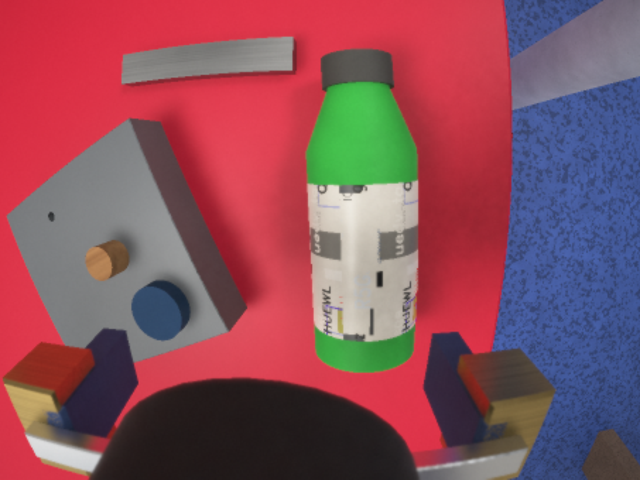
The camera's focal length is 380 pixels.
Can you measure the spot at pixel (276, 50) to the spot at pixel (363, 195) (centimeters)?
8.4 centimeters.

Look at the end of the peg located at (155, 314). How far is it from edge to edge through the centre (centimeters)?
2.7 centimeters.

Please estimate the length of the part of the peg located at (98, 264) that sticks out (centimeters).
1.5 centimeters.

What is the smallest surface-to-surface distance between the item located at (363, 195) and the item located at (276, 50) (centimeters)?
1.7 centimeters.

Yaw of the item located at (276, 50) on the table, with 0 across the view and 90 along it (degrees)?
2°.

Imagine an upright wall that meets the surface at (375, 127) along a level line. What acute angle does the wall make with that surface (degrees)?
63°.

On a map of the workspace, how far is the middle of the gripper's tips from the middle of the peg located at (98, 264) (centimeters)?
9.5 centimeters.

